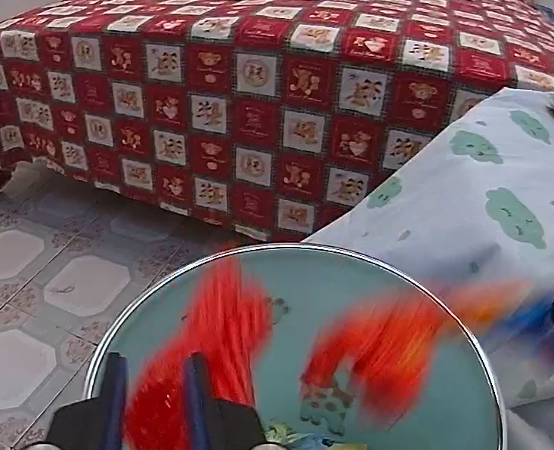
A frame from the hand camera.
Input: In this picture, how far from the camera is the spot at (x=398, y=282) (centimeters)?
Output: About 29.1 centimeters.
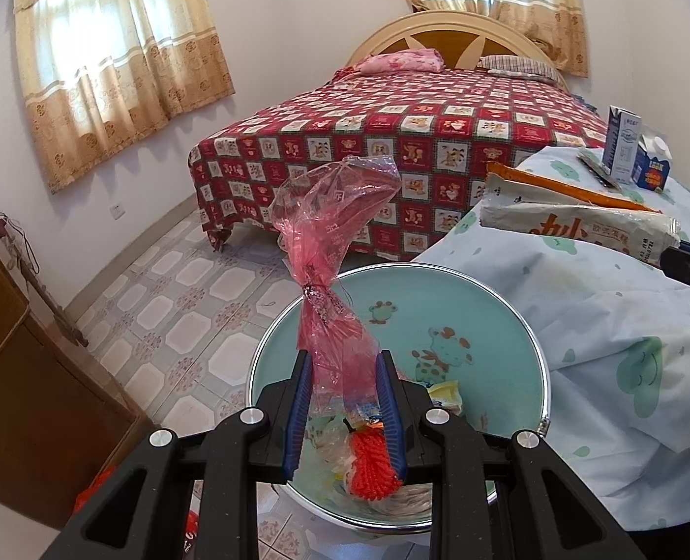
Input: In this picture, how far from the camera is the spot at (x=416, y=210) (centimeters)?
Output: About 83.9 centimeters.
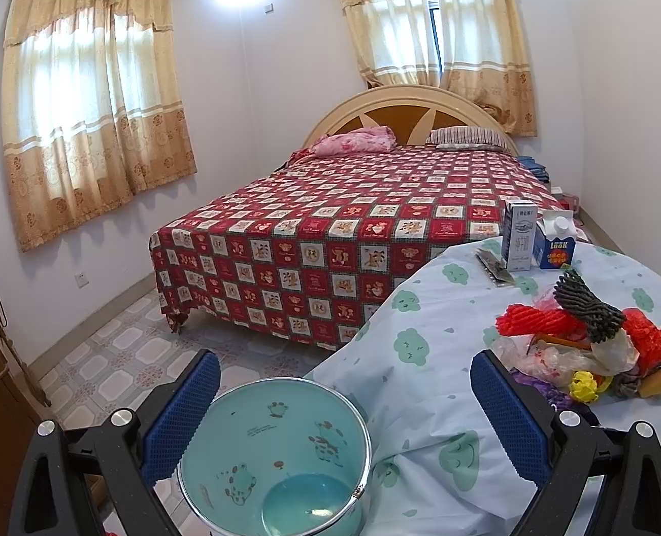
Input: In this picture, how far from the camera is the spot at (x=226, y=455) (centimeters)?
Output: About 36.6 centimeters.
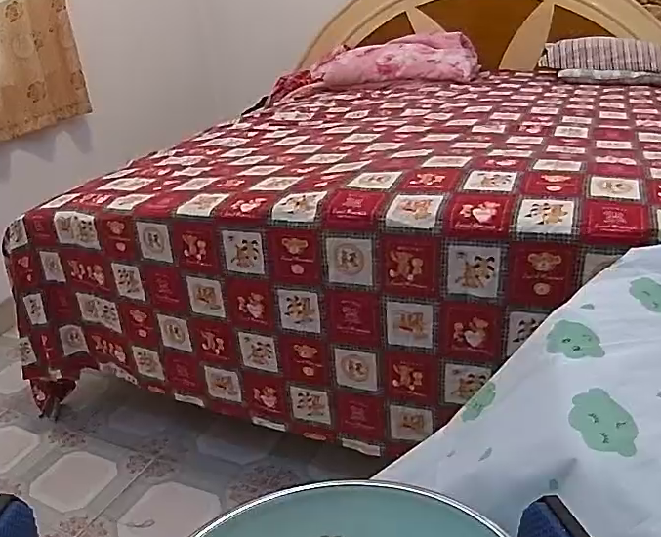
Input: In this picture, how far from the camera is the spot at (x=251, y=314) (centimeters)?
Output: About 106.9 centimeters.
